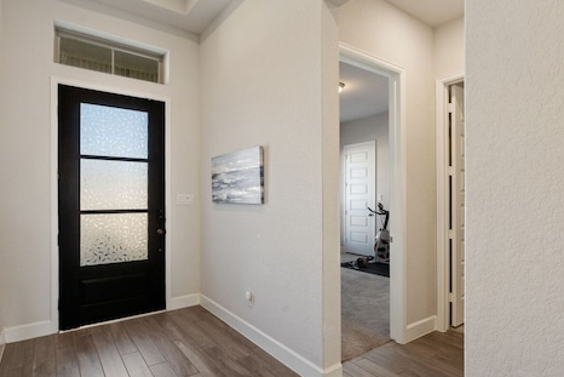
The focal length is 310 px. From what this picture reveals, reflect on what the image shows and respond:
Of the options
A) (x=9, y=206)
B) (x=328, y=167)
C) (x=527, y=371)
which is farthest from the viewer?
(x=9, y=206)

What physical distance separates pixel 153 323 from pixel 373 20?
3.26 metres

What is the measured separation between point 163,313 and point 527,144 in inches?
124

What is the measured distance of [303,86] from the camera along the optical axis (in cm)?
212

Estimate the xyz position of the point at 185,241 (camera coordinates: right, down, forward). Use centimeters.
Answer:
(-106, 58, 333)

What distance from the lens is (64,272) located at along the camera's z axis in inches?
103

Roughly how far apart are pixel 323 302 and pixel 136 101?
102 inches

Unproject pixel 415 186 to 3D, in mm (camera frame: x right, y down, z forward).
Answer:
(1144, -16, 2844)

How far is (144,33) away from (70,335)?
9.62 ft

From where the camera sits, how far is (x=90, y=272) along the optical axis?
274 centimetres

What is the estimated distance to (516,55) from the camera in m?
1.26

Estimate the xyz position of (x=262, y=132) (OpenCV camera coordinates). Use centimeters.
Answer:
(-17, -44, 250)

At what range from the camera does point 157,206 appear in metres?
3.16

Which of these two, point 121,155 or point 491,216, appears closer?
point 491,216

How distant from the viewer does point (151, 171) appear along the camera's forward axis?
313cm

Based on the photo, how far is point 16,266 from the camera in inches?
94.3

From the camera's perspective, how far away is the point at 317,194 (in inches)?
78.8

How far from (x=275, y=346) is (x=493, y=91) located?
2025 millimetres

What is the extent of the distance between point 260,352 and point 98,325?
1.57 m

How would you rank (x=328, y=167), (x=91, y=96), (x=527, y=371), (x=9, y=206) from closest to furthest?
(x=527, y=371) → (x=328, y=167) → (x=9, y=206) → (x=91, y=96)

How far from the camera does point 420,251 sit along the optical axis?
287 centimetres

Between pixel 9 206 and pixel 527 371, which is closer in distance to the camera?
pixel 527 371

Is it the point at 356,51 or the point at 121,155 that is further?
the point at 121,155
